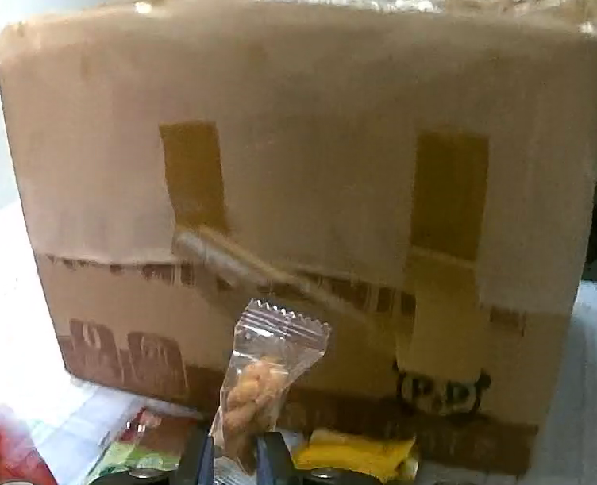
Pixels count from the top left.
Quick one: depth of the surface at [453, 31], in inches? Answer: 7.6 in.
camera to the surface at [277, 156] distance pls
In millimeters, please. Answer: 236 mm.
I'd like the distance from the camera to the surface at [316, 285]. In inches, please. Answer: 10.1 in.
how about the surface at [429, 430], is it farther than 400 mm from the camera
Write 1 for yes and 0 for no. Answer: 0
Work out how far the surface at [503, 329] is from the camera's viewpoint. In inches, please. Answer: 9.3 in.
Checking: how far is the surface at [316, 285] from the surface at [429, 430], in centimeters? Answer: 9.1 cm.
